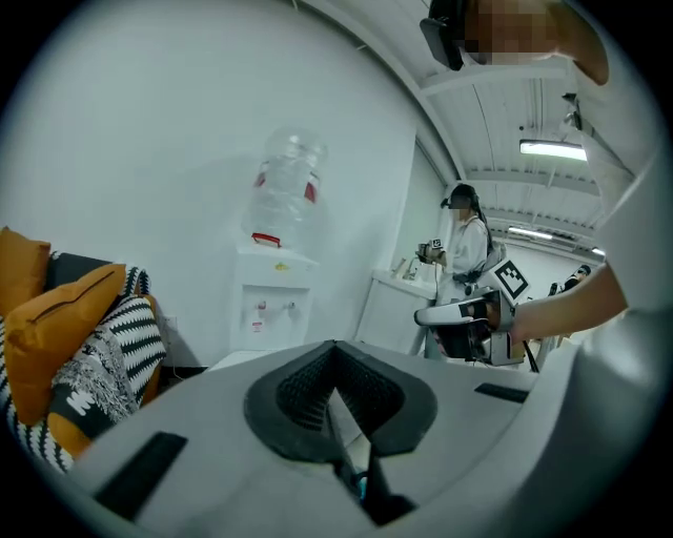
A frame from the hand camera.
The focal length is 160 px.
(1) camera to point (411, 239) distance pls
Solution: I'd estimate 1.89m.
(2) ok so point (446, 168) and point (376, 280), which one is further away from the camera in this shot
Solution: Point (446, 168), I'd say.
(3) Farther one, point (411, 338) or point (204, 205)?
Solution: The more distant is point (411, 338).
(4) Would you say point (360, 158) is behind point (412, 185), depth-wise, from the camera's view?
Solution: no
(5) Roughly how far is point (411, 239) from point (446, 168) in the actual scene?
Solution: 1.51m or so.
